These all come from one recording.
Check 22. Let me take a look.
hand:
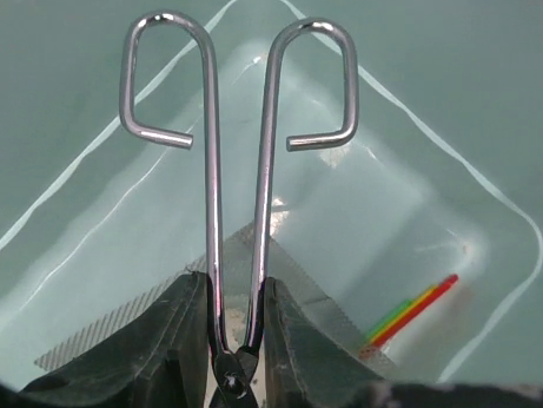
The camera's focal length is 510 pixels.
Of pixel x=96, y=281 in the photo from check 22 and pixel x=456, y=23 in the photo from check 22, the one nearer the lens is pixel x=456, y=23 in the photo from check 22.
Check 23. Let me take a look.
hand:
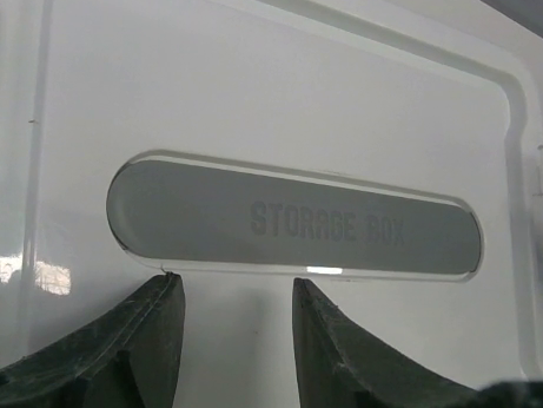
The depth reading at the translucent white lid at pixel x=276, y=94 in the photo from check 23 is 19 cm.
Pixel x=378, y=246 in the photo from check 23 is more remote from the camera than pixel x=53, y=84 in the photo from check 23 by 5 cm.
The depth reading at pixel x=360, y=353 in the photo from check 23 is 9 cm.
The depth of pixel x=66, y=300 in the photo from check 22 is 25 cm.
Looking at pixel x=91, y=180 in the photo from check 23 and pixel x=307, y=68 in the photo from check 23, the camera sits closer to pixel x=91, y=180 in the photo from check 23.
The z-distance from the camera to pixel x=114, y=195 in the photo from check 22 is 26 cm.
